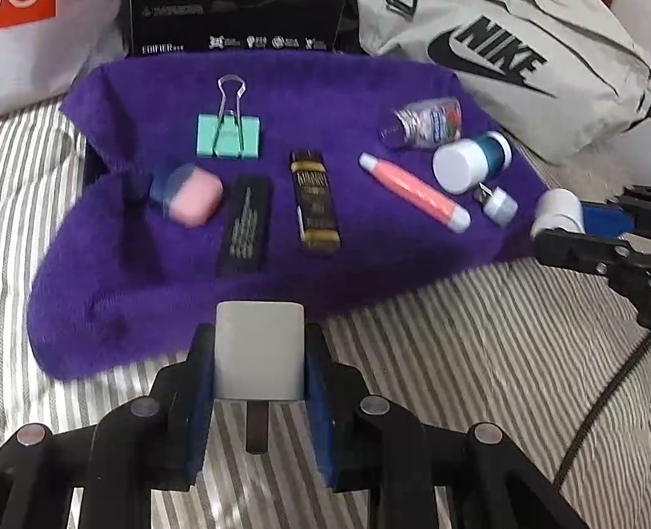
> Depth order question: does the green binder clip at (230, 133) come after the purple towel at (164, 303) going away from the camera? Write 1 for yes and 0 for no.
1
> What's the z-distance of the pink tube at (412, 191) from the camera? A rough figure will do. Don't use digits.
Two hundred fifty-seven millimetres
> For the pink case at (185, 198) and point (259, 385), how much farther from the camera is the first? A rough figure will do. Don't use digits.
Ninety-five millimetres
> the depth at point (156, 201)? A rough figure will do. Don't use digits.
One hundred ninety-two millimetres
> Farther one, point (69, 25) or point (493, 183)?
Point (493, 183)
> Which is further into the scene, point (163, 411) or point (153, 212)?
Point (153, 212)
